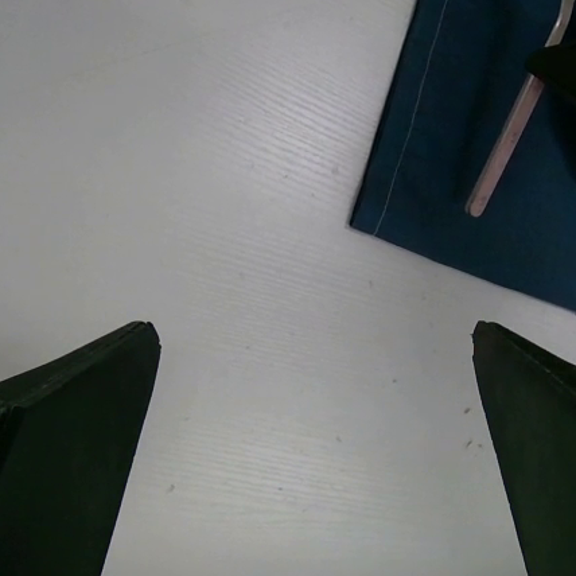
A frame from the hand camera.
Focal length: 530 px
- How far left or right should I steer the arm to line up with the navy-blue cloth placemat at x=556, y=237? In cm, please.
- 18.3 cm to the right
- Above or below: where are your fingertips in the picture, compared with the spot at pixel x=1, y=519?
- above
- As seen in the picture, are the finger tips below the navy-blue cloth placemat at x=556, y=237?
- yes
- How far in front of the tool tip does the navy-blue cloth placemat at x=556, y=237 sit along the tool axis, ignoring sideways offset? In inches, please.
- 8.1 in
